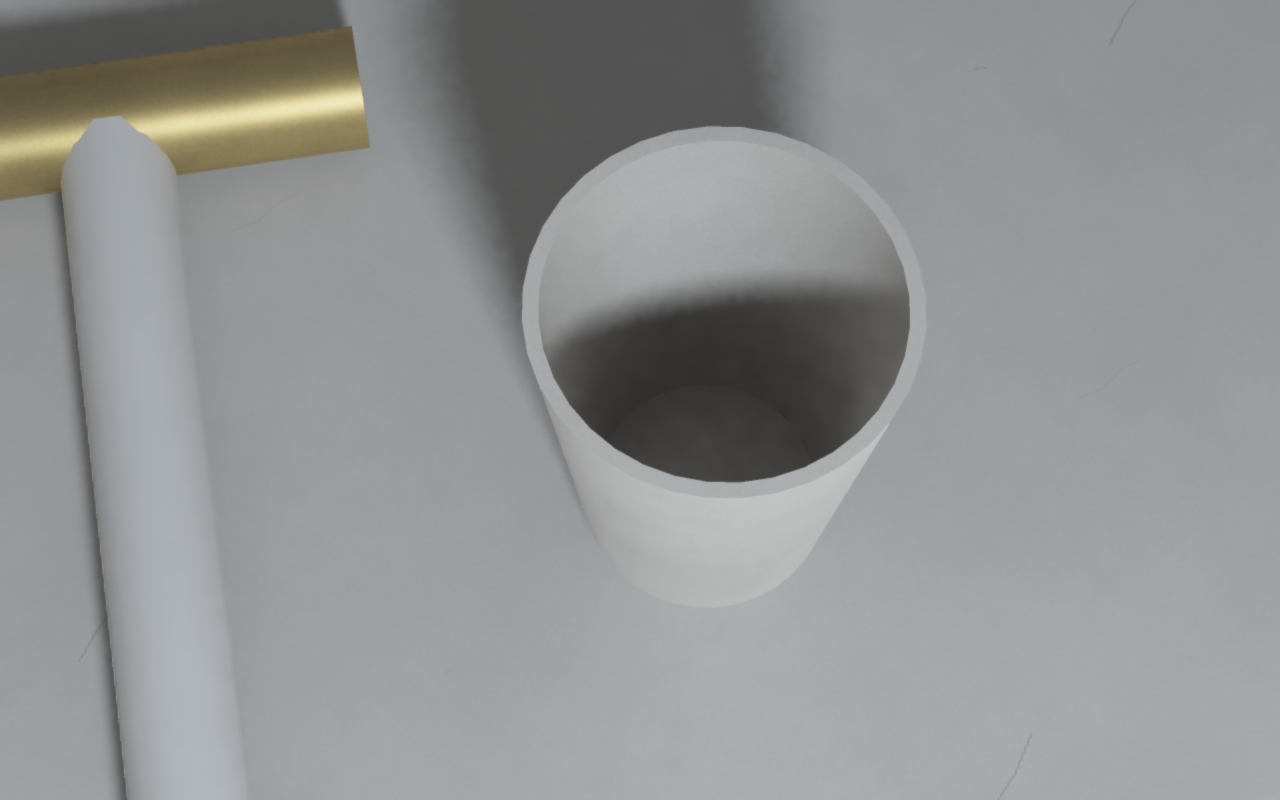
Going straight from the cup seen at x=720, y=352 to the spot at pixel x=823, y=470 covers 9.9 centimeters.
The distance between the camera and the cup seen at x=720, y=352 comes out to 63.3 centimeters.
In camera coordinates, the spot at pixel x=823, y=470 has a depth of 53.8 centimeters.
Going straight from the spot at pixel x=746, y=389 to the spot at pixel x=677, y=549 covers 7.2 centimeters.
The spot at pixel x=81, y=407 is at a depth of 64.7 centimeters.
